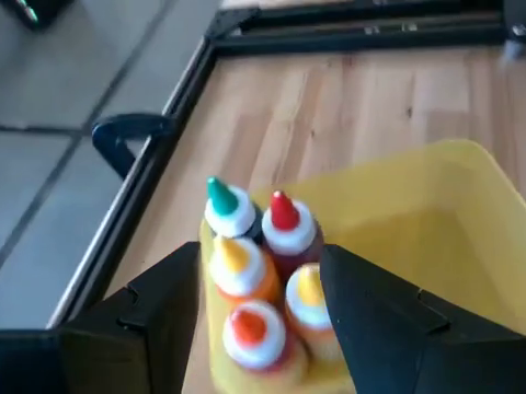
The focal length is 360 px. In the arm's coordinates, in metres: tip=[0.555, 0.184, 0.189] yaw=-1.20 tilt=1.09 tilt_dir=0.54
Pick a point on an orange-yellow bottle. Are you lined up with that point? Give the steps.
Orange-yellow bottle: pixel (243, 271)
Spot straight below the gripper: (313, 358)
Offset right in the picture ≈ -0.024 m
Offset up in the picture ≈ 0.031 m
Picture right, in the arm's axes = (cos(yaw), sin(yaw)) = (cos(-1.20), sin(-1.20)) = (0.362, -0.932)
Picture up, in the arm's axes = (-sin(yaw), cos(yaw)) = (0.932, 0.362)
Move = offset right × picture right + offset up × picture up = -0.024 × (0.362, -0.932) + 0.031 × (0.932, 0.362) = (0.020, 0.034) m
Target = tip + move = (0.555, 0.184) + (0.020, 0.034) = (0.575, 0.218) m
Distance to move = √(0.020² + 0.034²) = 0.039 m
Lined up (within 0.02 m)? 0.039 ≥ 0.02, so no
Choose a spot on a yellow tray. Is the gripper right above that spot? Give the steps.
Yellow tray: pixel (425, 209)
Spot straight below the gripper: (313, 358)
Offset right in the picture ≈ 0.095 m
Offset up in the picture ≈ 0.115 m
Picture right, in the arm's axes = (cos(yaw), sin(yaw)) = (cos(-1.20), sin(-1.20)) = (0.362, -0.932)
Picture up, in the arm's axes = (-sin(yaw), cos(yaw)) = (0.932, 0.362)
Move = offset right × picture right + offset up × picture up = 0.095 × (0.362, -0.932) + 0.115 × (0.932, 0.362) = (0.142, -0.047) m
Target = tip + move = (0.555, 0.184) + (0.142, -0.047) = (0.697, 0.137) m
Distance to move = √(0.142² + (-0.047)²) = 0.150 m
Lined up (within 0.02 m)? 0.150 ≥ 0.02, so no
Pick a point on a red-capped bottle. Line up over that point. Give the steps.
Red-capped bottle: pixel (294, 240)
Spot straight below the gripper: (313, 358)
Offset right in the picture ≈ 0.002 m
Offset up in the picture ≈ 0.047 m
Picture right, in the arm's axes = (cos(yaw), sin(yaw)) = (cos(-1.20), sin(-1.20)) = (0.362, -0.932)
Picture up, in the arm's axes = (-sin(yaw), cos(yaw)) = (0.932, 0.362)
Move = offset right × picture right + offset up × picture up = 0.002 × (0.362, -0.932) + 0.047 × (0.932, 0.362) = (0.045, 0.015) m
Target = tip + move = (0.555, 0.184) + (0.045, 0.015) = (0.600, 0.199) m
Distance to move = √(0.045² + 0.015²) = 0.047 m
Lined up to begin with (within 0.02 m)? 0.047 ≥ 0.02, so no
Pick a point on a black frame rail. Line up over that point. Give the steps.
Black frame rail: pixel (362, 25)
Spot straight below the gripper: (313, 358)
Offset right in the picture ≈ 0.102 m
Offset up in the picture ≈ 0.345 m
Picture right, in the arm's axes = (cos(yaw), sin(yaw)) = (cos(-1.20), sin(-1.20)) = (0.362, -0.932)
Picture up, in the arm's axes = (-sin(yaw), cos(yaw)) = (0.932, 0.362)
Move = offset right × picture right + offset up × picture up = 0.102 × (0.362, -0.932) + 0.345 × (0.932, 0.362) = (0.358, 0.030) m
Target = tip + move = (0.555, 0.184) + (0.358, 0.030) = (0.913, 0.214) m
Distance to move = √(0.358² + 0.030²) = 0.359 m
Lined up to begin with (within 0.02 m)? 0.359 ≥ 0.02, so no
